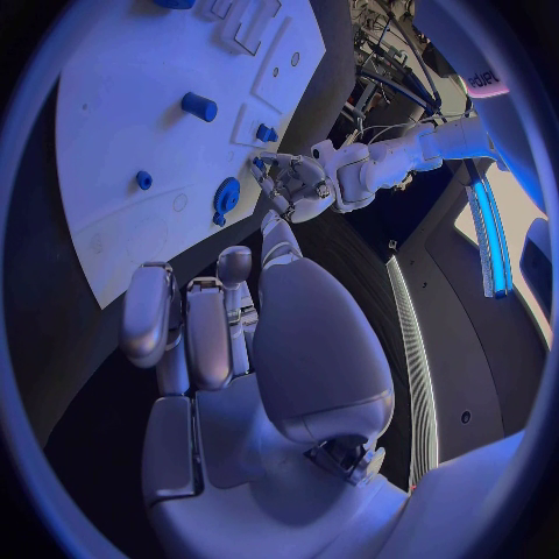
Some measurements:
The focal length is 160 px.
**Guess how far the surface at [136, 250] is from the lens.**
around 15.9 centimetres

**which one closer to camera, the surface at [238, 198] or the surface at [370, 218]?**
the surface at [238, 198]

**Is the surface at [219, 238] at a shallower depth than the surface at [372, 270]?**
yes

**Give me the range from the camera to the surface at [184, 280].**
around 31.2 centimetres

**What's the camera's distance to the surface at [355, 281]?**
around 159.3 centimetres

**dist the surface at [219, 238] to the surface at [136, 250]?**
around 20.7 centimetres

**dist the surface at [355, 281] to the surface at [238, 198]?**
around 162.7 centimetres

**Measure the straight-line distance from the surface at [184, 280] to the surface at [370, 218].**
around 304.3 centimetres

